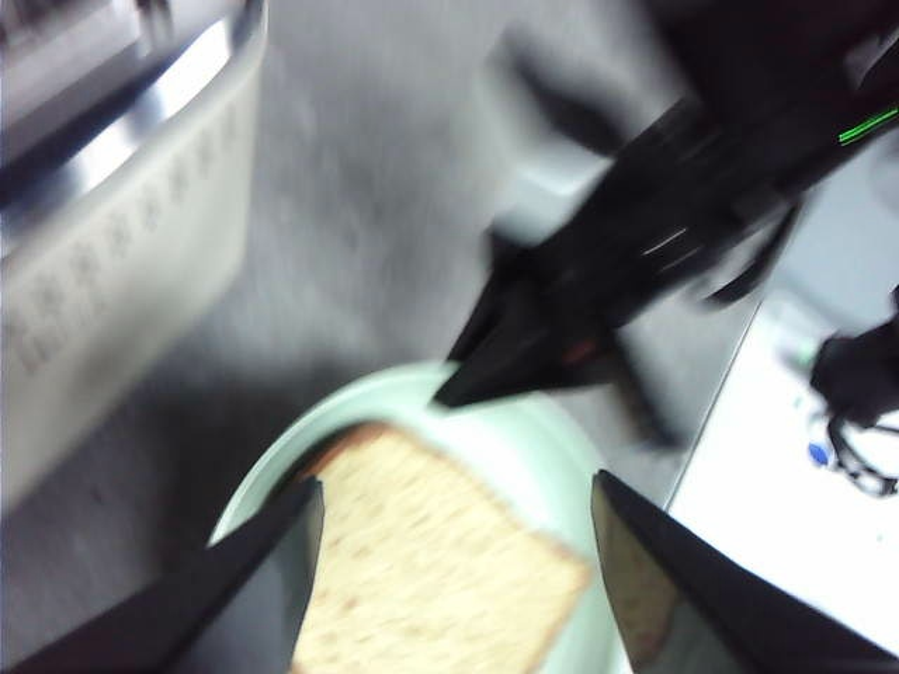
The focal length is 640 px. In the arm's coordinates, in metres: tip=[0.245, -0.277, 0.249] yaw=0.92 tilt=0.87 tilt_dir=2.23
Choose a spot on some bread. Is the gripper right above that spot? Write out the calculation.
Bread: pixel (436, 563)
Where the gripper would land: (364, 570)
Offset right in the picture ~ 0.026 m
Offset up in the picture ~ 0.004 m
Picture right, in the arm's axes = (cos(yaw), sin(yaw)) = (cos(0.92), sin(0.92)) = (0.606, 0.796)
Picture up, in the arm's axes = (-sin(yaw), cos(yaw)) = (-0.796, 0.606)
Move = offset right * picture right + offset up * picture up = 0.026 * (0.606, 0.796) + 0.004 * (-0.796, 0.606) = (0.013, 0.023) m
Goal = tip + move = (0.245, -0.277) + (0.013, 0.023) = (0.258, -0.254) m
Distance to move = sqrt(0.013**2 + 0.023**2) = 0.026 m
Lined up (within 0.02 m)? 0.026 >= 0.02, so no
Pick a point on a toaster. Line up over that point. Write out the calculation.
Toaster: pixel (114, 281)
Where the gripper would land: (364, 570)
Offset right in the picture ~ -0.094 m
Offset up in the picture ~ 0.086 m
Picture right, in the arm's axes = (cos(yaw), sin(yaw)) = (cos(0.92), sin(0.92)) = (0.606, 0.796)
Picture up, in the arm's axes = (-sin(yaw), cos(yaw)) = (-0.796, 0.606)
Move = offset right * picture right + offset up * picture up = -0.094 * (0.606, 0.796) + 0.086 * (-0.796, 0.606) = (-0.125, -0.023) m
Goal = tip + move = (0.245, -0.277) + (-0.125, -0.023) = (0.120, -0.300) m
Distance to move = sqrt((-0.125)**2 + (-0.023)**2) = 0.127 m
Lined up before moving (within 0.02 m)? 0.127 >= 0.02, so no
